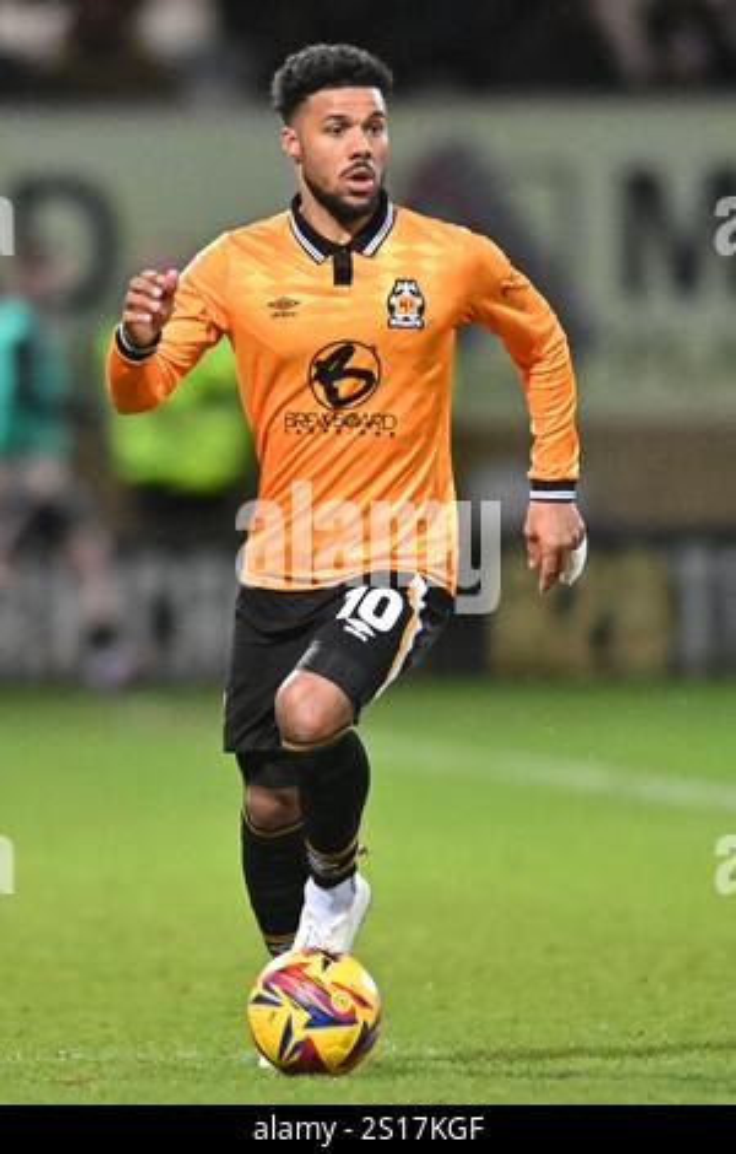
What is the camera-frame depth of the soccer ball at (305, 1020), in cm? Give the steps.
Opposite edges: (246, 1013), (381, 1013)
Actual span parallel to the image plane ≈ 28.7 cm
Span in the image = 381 - 246 = 135 px
Focal length ≈ 3320 px
Depth = focal length * actual span / span in the image = 3320 * 28.7 / 135 = 705.8 cm
